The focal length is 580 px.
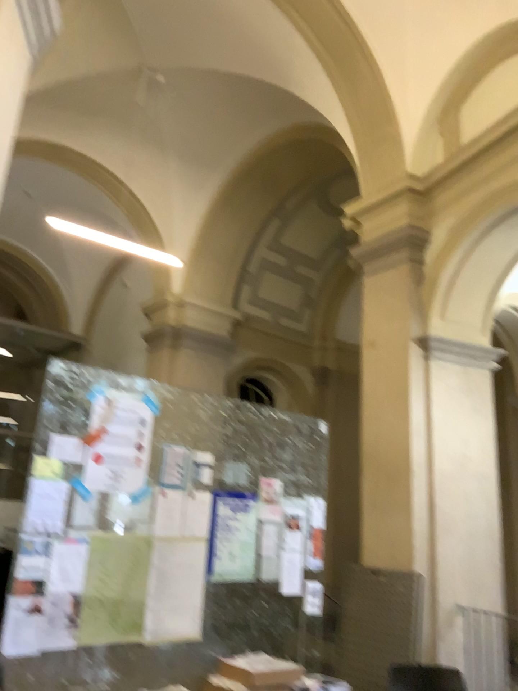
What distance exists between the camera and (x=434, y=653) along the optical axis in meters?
3.31

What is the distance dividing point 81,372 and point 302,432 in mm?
1953

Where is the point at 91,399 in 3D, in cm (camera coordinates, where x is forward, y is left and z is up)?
(363, 106, -35)

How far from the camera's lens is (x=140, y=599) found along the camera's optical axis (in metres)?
3.60

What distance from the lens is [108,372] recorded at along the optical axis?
3842 mm

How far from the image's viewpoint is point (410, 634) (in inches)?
135

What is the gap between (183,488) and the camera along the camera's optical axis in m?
3.98

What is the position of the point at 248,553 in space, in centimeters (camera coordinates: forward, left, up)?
(425, 9, -154)

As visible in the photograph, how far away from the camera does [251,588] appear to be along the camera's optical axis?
13.7 feet

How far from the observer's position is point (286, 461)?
15.2 feet

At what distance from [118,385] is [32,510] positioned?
92 cm

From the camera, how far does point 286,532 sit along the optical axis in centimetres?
450

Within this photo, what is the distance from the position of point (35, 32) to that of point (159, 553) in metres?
3.32

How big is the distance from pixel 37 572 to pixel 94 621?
0.47m

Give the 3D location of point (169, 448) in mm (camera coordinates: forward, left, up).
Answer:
(3967, 619, -717)

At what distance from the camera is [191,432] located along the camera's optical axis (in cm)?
411
